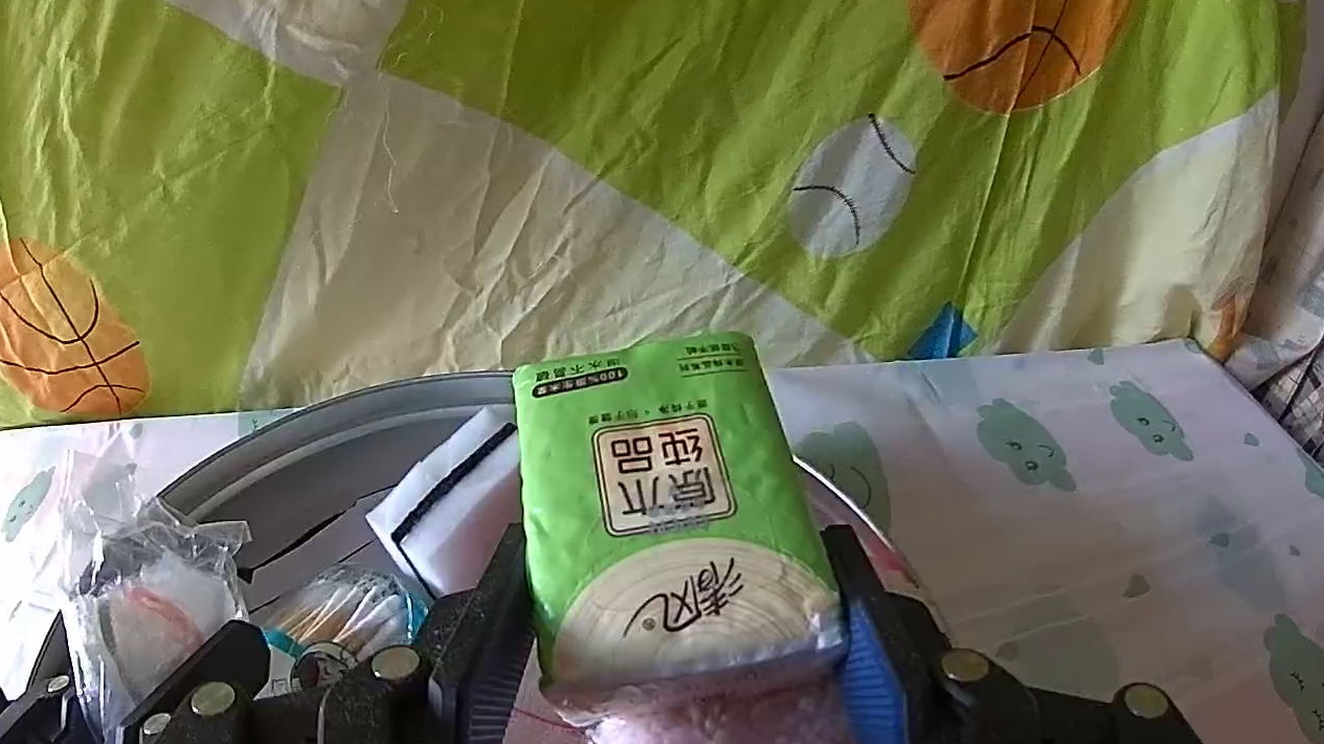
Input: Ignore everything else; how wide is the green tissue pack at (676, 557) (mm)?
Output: 47mm
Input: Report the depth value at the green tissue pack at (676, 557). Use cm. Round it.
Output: 10cm
